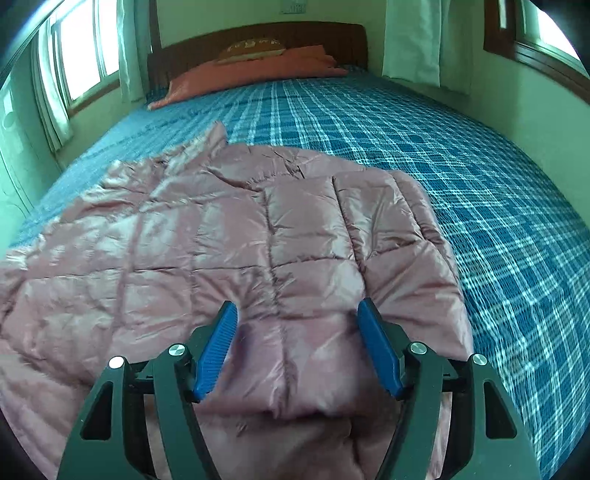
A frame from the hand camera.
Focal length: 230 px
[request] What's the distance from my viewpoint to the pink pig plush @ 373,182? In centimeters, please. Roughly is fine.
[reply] not visible
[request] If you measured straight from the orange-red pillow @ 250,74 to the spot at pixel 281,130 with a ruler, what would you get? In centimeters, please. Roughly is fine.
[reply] ~79 cm
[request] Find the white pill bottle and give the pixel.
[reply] not in this picture
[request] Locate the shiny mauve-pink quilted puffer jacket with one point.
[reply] 236,236
